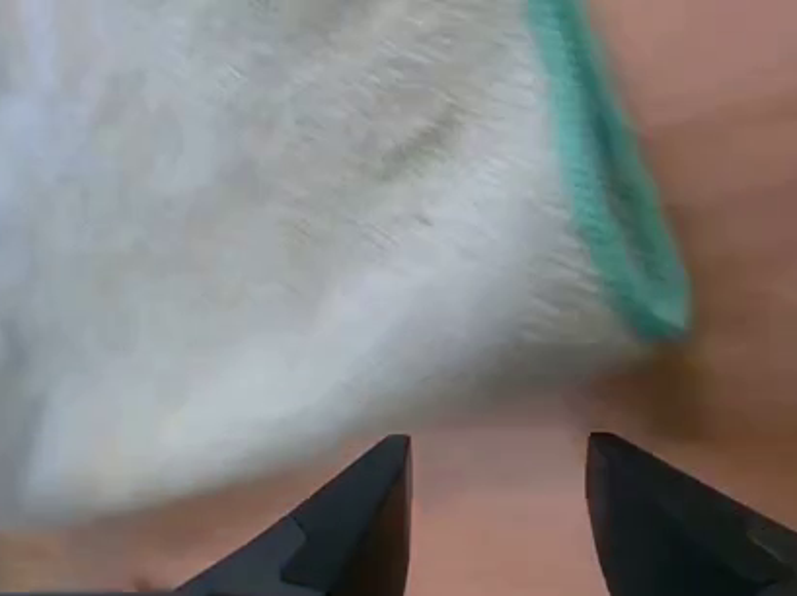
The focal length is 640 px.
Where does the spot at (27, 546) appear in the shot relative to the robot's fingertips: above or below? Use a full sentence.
The spot at (27, 546) appears below the robot's fingertips in the shot.
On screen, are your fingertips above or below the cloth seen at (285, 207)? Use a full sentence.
In the camera image, the fingertips are below the cloth seen at (285, 207).
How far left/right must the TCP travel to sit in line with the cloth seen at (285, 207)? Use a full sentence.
Lining my fingers up with the cloth seen at (285, 207) takes a sideways move of 2.1 inches to the left.
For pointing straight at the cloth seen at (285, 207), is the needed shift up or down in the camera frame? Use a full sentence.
Pointing the TCP at the cloth seen at (285, 207) means moving it in the image up.
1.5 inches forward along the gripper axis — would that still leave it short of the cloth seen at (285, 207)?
yes
